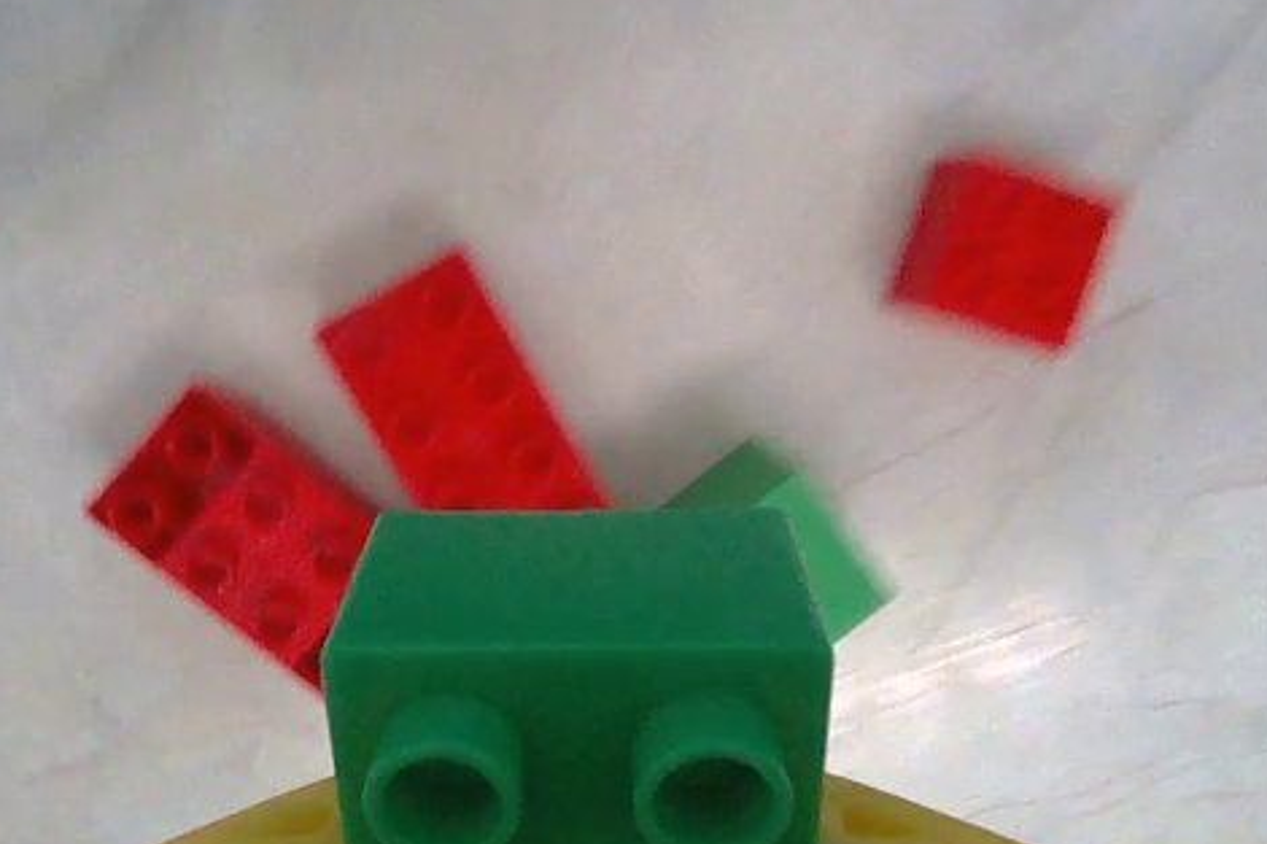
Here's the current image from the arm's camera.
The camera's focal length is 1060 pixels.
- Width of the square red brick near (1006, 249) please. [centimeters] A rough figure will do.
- about 4 cm
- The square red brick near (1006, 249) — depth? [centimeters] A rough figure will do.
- about 20 cm
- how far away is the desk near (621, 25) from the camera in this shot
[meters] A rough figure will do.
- about 0.20 m
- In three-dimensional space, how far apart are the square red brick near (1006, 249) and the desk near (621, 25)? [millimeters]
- about 84 mm
